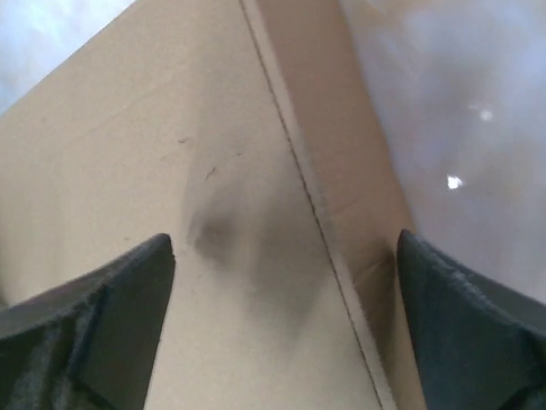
**how far the cardboard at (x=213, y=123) from gripper fingers
A rough figure will do.**
Around 5 cm

